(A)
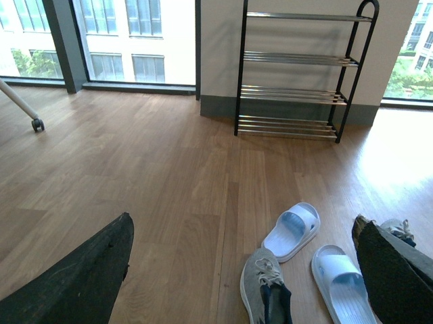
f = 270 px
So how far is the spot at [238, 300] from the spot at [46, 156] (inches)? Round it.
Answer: 40
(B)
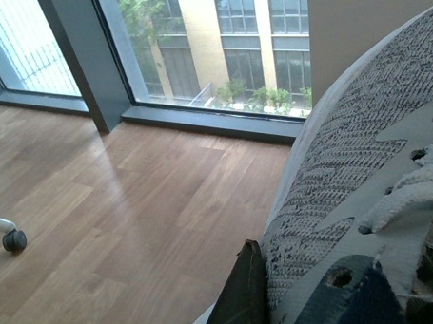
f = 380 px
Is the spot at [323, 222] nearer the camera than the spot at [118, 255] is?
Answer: Yes
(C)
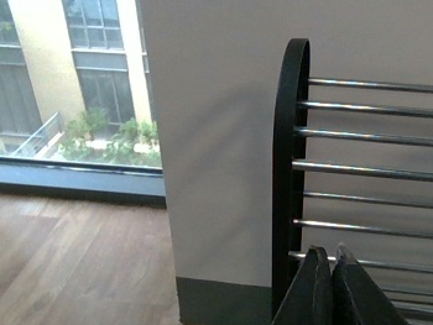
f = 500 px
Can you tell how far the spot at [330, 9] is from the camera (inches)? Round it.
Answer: 20
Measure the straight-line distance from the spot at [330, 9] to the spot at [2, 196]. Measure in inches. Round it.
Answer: 41
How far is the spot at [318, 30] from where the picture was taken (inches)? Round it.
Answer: 21
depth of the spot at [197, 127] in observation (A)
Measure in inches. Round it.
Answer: 56
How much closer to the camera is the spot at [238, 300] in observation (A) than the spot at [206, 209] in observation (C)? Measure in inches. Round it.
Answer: 4
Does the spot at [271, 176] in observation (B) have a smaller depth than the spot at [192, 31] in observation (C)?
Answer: No
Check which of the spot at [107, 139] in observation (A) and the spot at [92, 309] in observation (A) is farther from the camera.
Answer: spot at [107, 139] in observation (A)
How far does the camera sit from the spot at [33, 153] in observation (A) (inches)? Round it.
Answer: 46
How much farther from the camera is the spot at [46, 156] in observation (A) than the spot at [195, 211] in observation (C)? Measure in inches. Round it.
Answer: 16
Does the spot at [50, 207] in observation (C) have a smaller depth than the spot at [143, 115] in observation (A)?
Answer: Yes
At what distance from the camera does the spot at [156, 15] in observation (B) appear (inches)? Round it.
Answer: 51
